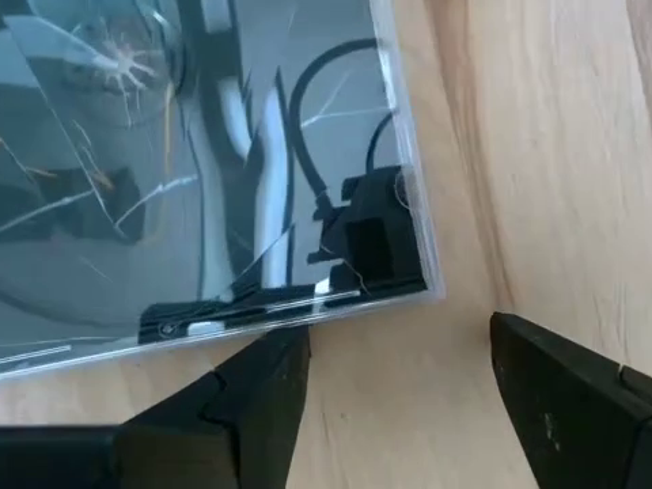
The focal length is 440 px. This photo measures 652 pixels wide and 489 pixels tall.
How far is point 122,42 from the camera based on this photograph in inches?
3.97

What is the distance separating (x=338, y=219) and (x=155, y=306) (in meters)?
0.046

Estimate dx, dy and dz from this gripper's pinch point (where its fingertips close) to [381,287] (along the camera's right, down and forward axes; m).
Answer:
(-0.005, -0.011, -0.010)

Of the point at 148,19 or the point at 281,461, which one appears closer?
the point at 281,461

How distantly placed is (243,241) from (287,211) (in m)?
0.012

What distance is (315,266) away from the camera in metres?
0.099

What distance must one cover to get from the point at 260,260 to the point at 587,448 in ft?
0.234

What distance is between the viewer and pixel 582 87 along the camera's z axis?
0.097 meters

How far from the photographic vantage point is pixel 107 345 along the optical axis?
10.3 centimetres

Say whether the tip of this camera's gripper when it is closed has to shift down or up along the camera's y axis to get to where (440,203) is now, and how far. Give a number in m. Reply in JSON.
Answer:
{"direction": "up", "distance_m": 0.030}

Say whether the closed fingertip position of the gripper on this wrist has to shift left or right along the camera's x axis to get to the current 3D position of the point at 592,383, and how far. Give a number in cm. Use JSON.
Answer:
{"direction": "right", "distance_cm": 2.3}

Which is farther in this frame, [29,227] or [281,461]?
[29,227]

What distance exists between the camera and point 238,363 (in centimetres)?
7.8

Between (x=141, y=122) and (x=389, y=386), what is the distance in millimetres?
81

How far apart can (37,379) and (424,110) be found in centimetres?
10.8

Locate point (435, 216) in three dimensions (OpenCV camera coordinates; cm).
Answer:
(2.5, -0.6, 9.8)

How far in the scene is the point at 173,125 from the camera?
101 millimetres

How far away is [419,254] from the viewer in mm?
98

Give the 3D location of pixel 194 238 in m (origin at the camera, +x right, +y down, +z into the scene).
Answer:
(-0.029, -0.001, 0.101)

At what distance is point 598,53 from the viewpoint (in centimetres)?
9.7

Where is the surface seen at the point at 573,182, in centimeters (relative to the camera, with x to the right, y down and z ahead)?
(5.7, -1.4, 9.7)

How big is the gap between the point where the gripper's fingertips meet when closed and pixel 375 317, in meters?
0.013

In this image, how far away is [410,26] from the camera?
0.100 meters

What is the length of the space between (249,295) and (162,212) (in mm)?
27
